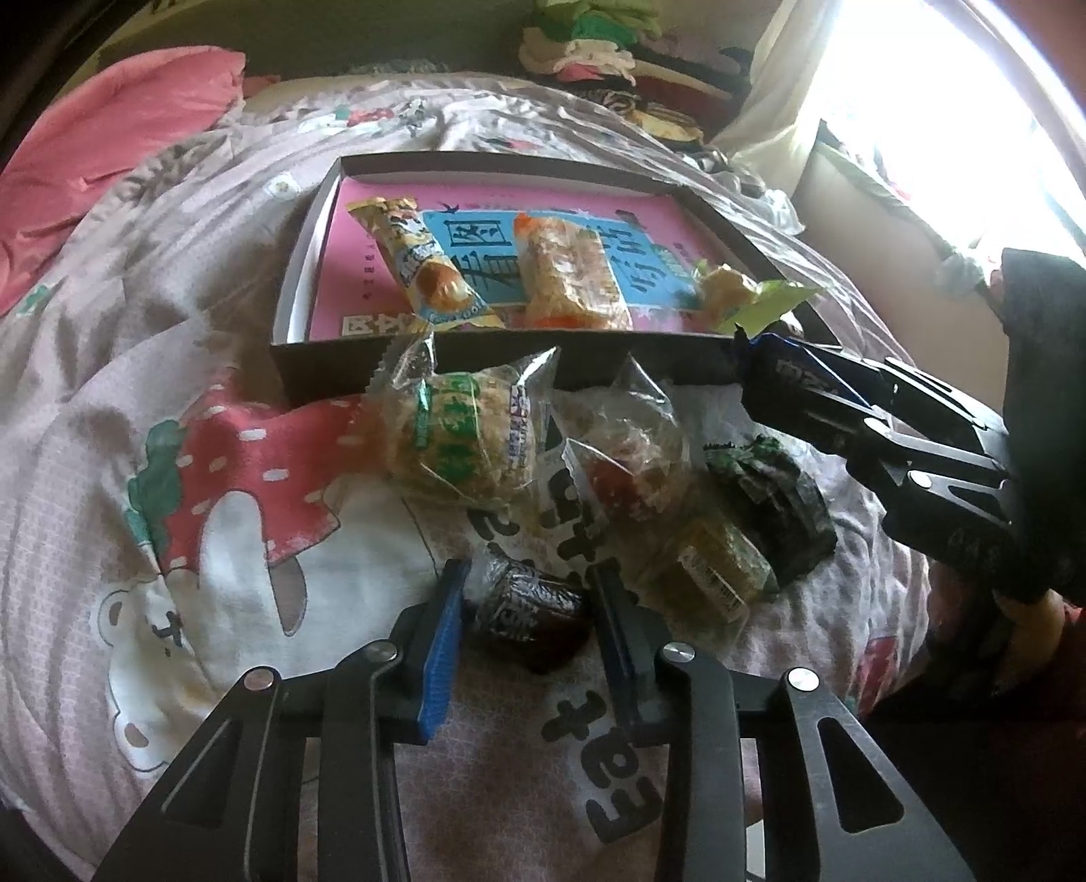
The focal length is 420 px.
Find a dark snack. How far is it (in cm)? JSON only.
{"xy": [529, 617], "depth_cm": 10.2}
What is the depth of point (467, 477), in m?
0.120
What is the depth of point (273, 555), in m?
0.104
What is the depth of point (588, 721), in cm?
10.9
